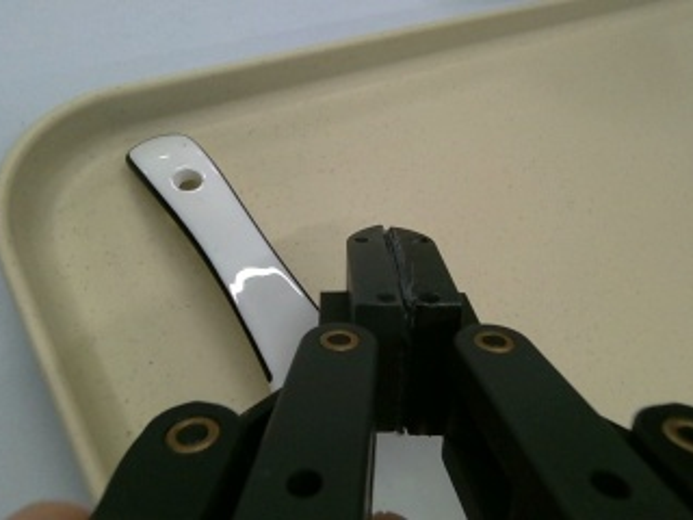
Of point (265, 100) and the ceramic spoon seen at (228, 250), the one with the larger depth is point (265, 100).
The distance from the camera to point (512, 458) is 0.056 m.
The depth of point (89, 42) is 0.136 m.
The vector from point (512, 458) to the ceramic spoon seen at (228, 250) has a length of 0.078 m.
Looking at point (299, 473) and point (135, 115), the camera sits closer to point (299, 473).
